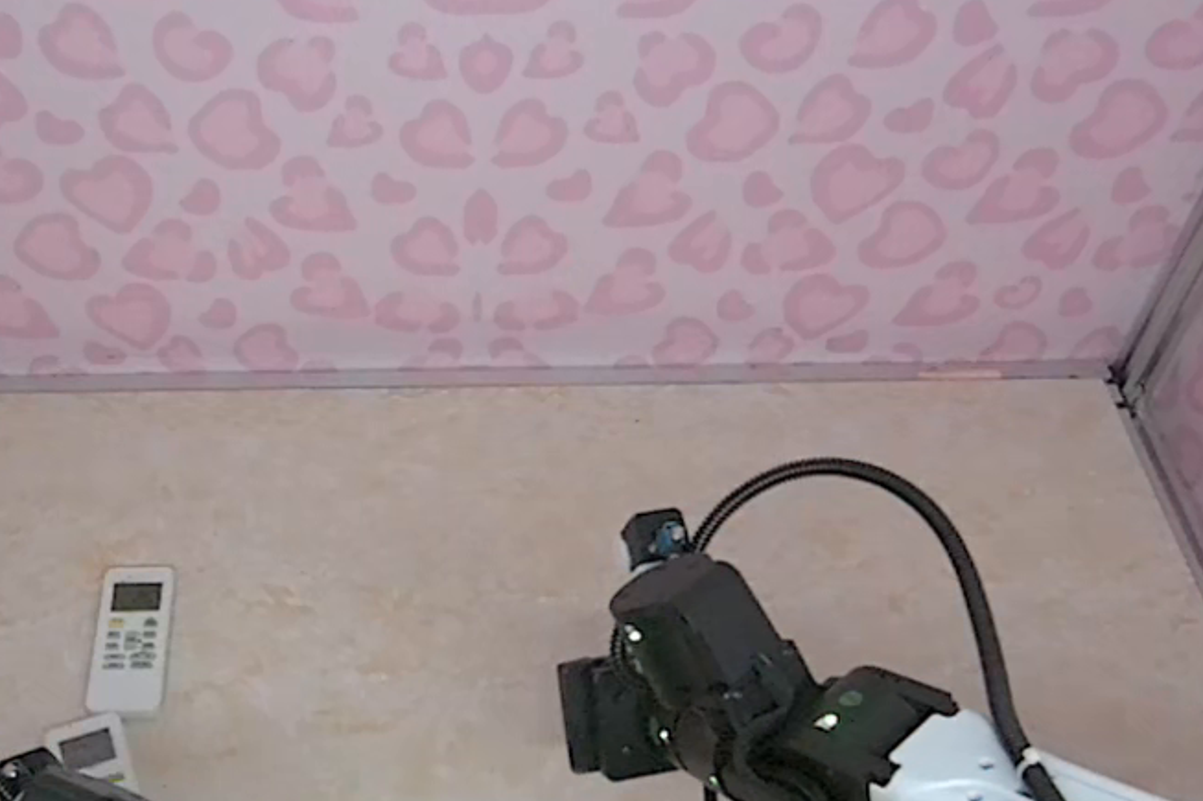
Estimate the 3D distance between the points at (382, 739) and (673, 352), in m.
0.48
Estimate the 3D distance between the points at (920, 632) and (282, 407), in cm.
56.0
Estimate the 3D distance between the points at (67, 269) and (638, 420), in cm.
50.6
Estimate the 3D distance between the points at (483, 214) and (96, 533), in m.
0.41
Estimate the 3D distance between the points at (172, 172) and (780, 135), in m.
0.48
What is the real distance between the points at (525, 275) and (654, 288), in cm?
11.5
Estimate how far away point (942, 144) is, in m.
1.10
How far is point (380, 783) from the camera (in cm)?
98.5
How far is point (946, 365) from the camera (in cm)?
126.3
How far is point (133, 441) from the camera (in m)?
1.20
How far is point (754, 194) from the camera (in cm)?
112.8
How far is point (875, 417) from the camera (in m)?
1.21
